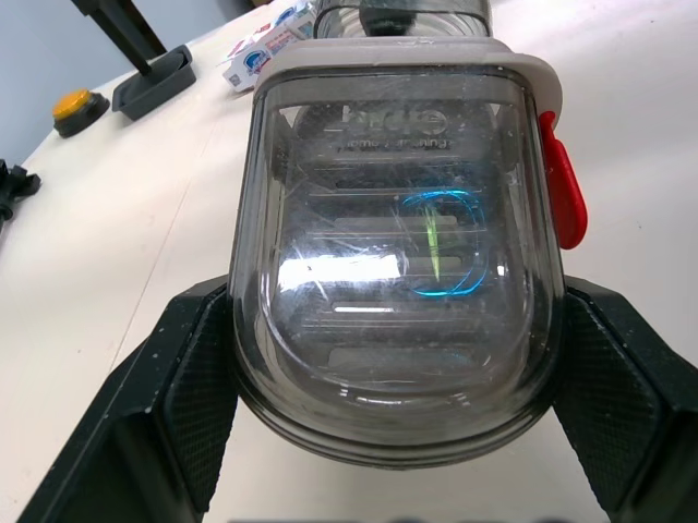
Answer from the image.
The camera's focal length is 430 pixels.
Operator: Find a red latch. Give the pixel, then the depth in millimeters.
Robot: (562,196), 95mm
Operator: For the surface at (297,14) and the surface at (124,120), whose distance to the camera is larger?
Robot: surface at (124,120)
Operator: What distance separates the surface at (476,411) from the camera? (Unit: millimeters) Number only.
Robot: 72
